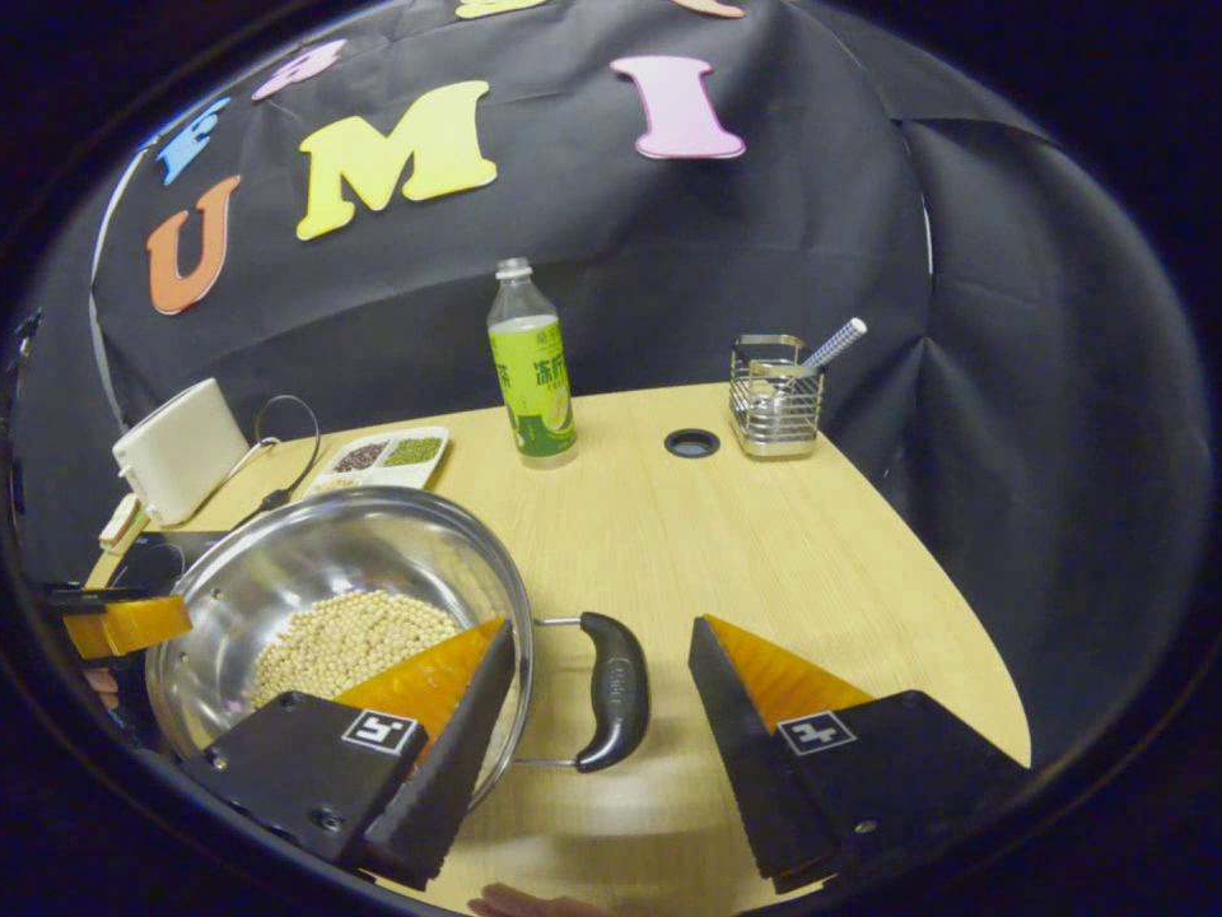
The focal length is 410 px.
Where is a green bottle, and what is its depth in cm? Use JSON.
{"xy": [526, 333], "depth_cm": 31.4}
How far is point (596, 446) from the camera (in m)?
0.42
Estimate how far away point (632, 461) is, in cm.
38.4
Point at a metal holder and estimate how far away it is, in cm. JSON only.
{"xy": [775, 390], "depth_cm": 32.4}
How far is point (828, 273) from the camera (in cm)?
53.5
